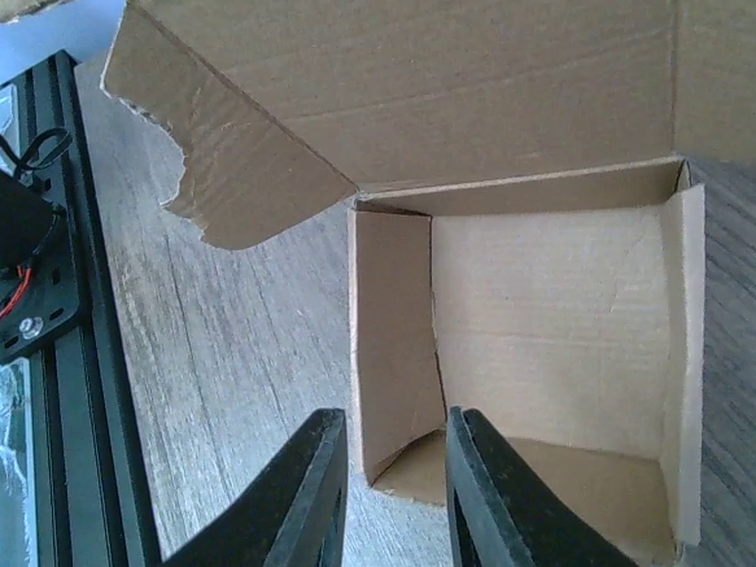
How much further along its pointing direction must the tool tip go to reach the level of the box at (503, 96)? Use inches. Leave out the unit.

2.0

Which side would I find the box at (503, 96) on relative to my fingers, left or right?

right

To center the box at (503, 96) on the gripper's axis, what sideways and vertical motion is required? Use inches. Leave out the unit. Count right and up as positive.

[1.0, 2.2]

